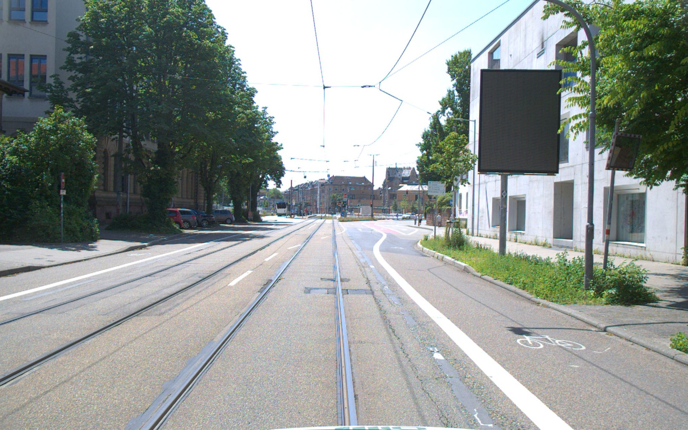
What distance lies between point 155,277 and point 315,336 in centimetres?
733

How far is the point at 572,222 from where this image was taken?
28.0 m

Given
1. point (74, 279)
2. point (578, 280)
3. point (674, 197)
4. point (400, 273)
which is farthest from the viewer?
point (674, 197)

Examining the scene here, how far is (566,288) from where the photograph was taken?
1164 cm

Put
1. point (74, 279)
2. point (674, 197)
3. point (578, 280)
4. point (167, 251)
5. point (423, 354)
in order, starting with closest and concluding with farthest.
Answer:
point (423, 354) < point (578, 280) < point (74, 279) < point (674, 197) < point (167, 251)

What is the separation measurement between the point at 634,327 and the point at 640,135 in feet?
20.1

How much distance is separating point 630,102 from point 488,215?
3014cm

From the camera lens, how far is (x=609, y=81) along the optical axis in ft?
45.7

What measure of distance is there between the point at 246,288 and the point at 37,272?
7644mm

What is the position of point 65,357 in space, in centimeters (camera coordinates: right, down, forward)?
(-294, 144, 599)

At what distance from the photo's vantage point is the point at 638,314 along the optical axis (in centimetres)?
941

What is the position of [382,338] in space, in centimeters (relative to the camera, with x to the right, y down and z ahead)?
(42, 152, 723)

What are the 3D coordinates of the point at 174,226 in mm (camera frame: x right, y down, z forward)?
(-11373, 919, 37583)

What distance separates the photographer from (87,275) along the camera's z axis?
14.4 meters

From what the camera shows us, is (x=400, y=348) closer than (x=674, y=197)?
Yes

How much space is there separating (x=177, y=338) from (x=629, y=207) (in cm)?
2026

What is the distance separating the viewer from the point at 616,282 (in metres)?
11.4

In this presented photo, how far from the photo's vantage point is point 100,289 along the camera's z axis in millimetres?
11288

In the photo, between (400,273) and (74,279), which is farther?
(400,273)

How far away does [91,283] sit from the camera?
1266 centimetres

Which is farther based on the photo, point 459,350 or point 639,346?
point 639,346

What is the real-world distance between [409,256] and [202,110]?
752 inches

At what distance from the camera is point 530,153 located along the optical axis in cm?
1798
